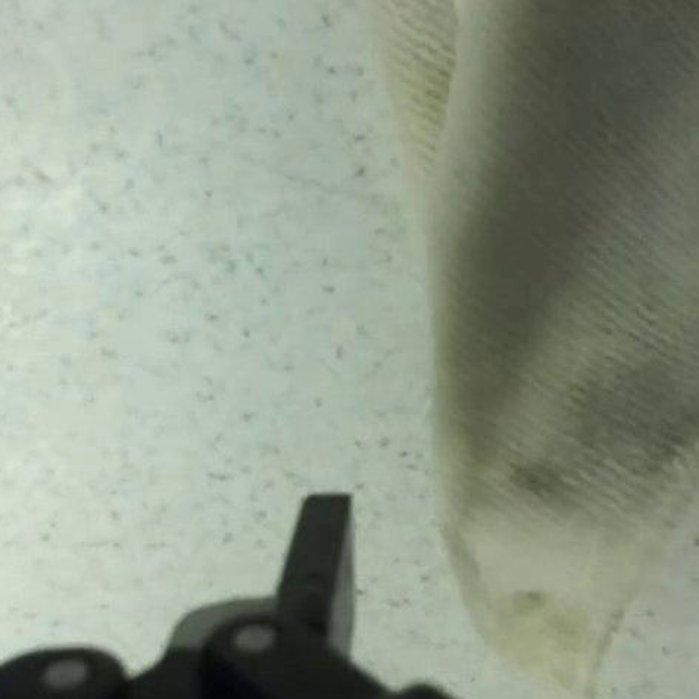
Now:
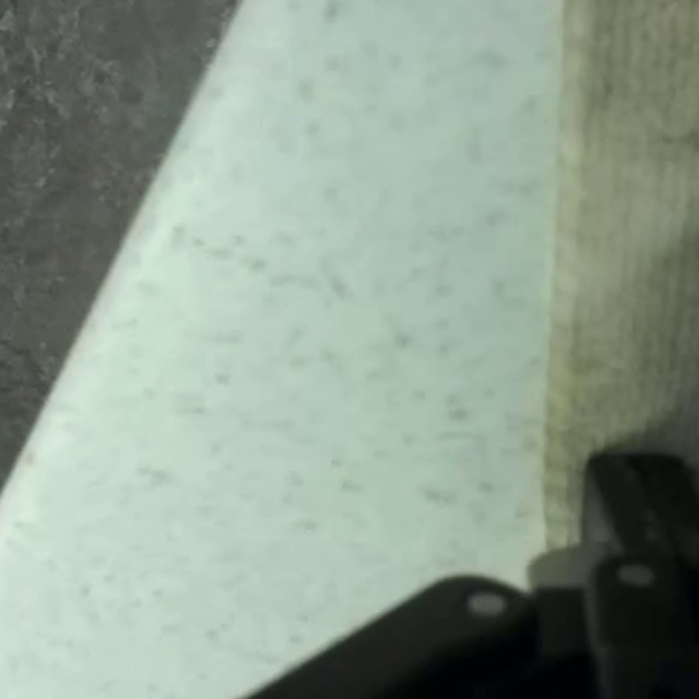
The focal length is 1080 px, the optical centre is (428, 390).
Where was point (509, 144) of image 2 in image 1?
out of view
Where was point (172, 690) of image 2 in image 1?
[35, 592]
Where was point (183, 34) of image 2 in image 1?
hidden
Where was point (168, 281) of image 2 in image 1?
out of view
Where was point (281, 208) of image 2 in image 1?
out of view
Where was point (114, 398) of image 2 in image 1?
out of view
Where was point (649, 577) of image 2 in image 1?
on the gripper
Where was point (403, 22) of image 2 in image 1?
out of view
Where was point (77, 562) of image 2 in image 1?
out of view
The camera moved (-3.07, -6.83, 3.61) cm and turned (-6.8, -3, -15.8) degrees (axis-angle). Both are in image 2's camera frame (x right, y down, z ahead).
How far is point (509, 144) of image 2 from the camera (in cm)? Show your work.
In image 1: out of view, so can't triangulate
Depth by eye ~ 14.6 cm
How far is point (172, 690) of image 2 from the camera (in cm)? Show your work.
In image 1: (35, 592)
Lens distortion: small
Corrected for the turn = (35, 592) rotated by (6.8, 3, 15.8) degrees = (79, 357)
Parallax in y = 357 - 690 = -333 px
Pixels from centre = 357 - 390 = -33 px
Depth = (focal length * move down - pixels from centre * move ahead) / parallax = (1080 * (-6.83) - (-33) * 3.61) / (-333) = (-7376.4 - (-119.13)) / (-333) = -7257.27 / (-333) = 21.8 cm
